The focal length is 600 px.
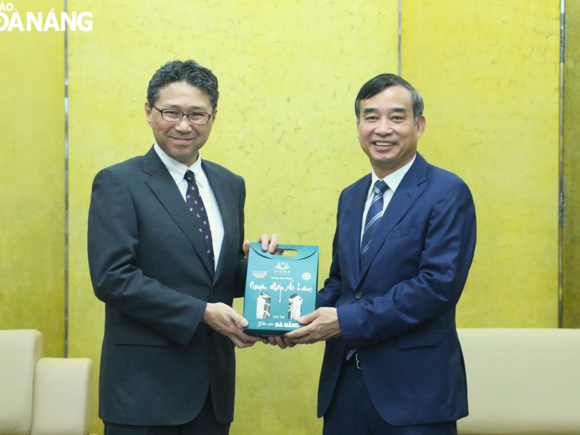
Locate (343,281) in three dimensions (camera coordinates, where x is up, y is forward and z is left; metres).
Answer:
(-0.22, 2.12, -0.19)

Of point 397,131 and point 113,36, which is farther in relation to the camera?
point 113,36

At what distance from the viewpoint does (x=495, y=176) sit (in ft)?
11.6

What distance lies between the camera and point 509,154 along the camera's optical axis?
3.53 metres

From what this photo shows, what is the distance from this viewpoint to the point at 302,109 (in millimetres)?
3379

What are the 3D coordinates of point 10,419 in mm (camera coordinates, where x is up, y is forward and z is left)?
(-956, 2853, 1325)

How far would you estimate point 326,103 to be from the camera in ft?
11.1

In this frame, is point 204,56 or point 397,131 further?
point 204,56

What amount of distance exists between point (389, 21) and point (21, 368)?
2.64 meters

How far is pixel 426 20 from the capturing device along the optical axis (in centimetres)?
356

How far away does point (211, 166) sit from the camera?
2.39 metres

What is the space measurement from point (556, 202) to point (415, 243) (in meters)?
1.92

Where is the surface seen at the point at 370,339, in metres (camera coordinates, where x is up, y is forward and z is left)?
(-0.39, 1.91, -0.25)

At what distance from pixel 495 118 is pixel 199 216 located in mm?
2141

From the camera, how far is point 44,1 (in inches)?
135

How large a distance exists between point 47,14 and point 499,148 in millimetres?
2713

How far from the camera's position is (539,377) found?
9.44 ft

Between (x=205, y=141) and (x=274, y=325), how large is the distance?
722 mm

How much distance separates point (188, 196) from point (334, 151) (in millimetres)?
1399

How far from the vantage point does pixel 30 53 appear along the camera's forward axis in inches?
139

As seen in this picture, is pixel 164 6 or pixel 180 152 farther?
pixel 164 6
